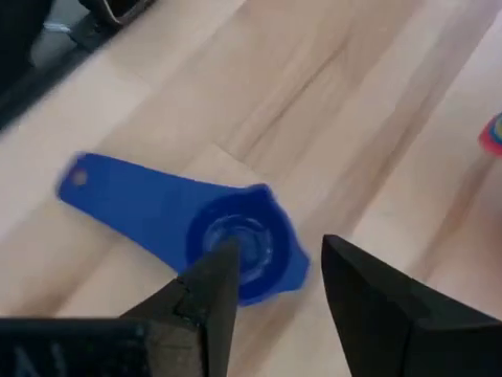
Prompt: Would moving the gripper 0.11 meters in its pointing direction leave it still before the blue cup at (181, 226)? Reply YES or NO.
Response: NO

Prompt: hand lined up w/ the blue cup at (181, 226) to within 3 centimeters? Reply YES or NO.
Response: NO

